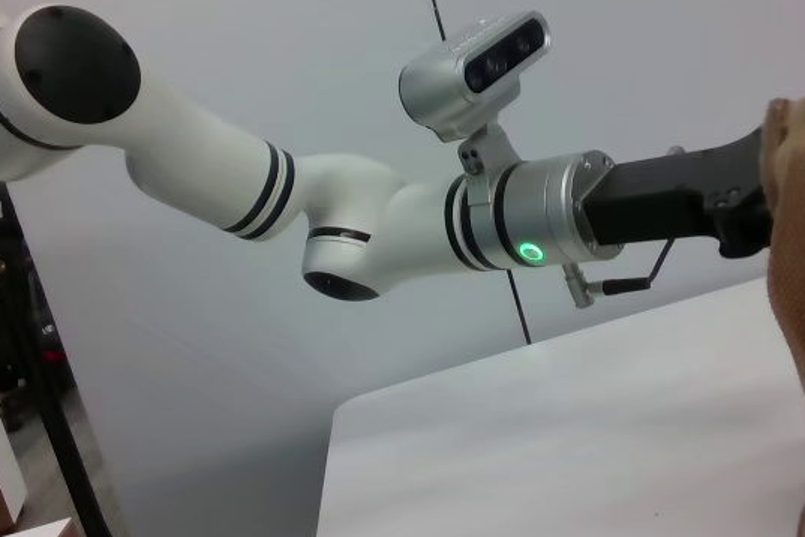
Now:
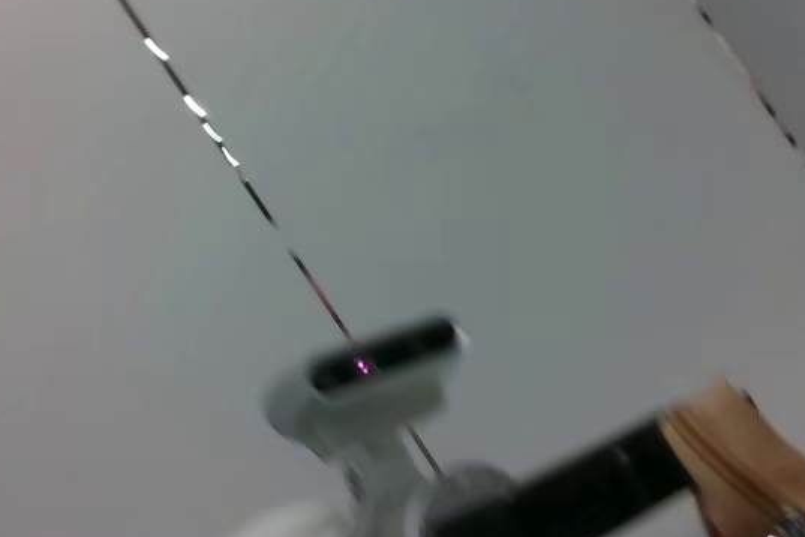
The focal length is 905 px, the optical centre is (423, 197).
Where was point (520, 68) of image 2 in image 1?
out of view
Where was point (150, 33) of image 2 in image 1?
out of view
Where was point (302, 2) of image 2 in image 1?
out of view
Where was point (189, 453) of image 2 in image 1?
[271, 71]
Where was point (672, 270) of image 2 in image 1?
[743, 54]
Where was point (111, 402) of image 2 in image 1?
[216, 3]
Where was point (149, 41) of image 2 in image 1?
out of view
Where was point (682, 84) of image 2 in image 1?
out of view
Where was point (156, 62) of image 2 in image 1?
out of view
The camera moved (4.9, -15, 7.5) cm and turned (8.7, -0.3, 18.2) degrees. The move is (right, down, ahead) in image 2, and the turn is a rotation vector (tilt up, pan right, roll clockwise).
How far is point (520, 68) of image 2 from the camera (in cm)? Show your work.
Match in image 1: out of view, so can't triangulate
Depth by eye ≈ 77.3 cm
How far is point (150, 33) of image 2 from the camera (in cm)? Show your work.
Match in image 1: out of view, so can't triangulate
Depth by eye ≈ 76.7 cm
